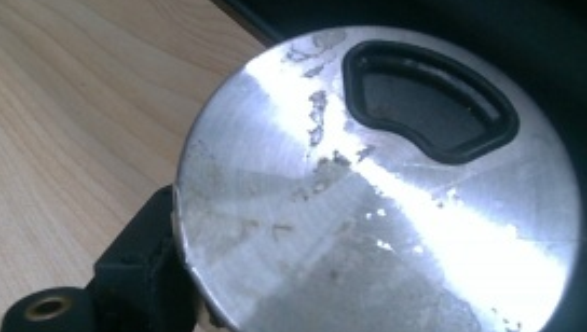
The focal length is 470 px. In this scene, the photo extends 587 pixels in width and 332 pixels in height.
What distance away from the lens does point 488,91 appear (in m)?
0.08

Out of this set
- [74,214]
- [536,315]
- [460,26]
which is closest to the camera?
[536,315]

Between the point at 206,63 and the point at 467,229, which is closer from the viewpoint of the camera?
the point at 467,229

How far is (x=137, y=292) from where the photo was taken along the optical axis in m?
0.07

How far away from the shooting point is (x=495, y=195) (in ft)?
0.24

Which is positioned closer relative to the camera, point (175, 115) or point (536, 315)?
point (536, 315)

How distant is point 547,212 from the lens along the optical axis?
7.2 centimetres

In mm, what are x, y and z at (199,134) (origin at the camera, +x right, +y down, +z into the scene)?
(-15, -5, 77)

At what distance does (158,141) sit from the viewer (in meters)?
0.18

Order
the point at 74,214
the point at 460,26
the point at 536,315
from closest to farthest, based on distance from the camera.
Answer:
the point at 536,315 < the point at 74,214 < the point at 460,26

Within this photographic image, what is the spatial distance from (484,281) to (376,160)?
0.02m

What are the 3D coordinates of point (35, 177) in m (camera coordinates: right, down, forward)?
(-0.097, 0.005, 0.178)

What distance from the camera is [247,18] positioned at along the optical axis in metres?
0.20

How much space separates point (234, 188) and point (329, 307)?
0.02m

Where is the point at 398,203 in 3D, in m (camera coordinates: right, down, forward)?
(0.016, 0.006, 0.071)

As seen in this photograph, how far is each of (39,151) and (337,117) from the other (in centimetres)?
14.8

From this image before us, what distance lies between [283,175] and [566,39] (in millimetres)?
172

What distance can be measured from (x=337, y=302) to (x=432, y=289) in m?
0.01

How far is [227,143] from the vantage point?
76 millimetres

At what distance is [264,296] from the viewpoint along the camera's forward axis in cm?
6.5

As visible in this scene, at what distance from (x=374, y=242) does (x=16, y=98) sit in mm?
182

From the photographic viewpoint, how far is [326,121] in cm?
7.8

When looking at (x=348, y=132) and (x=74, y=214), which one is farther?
(x=74, y=214)
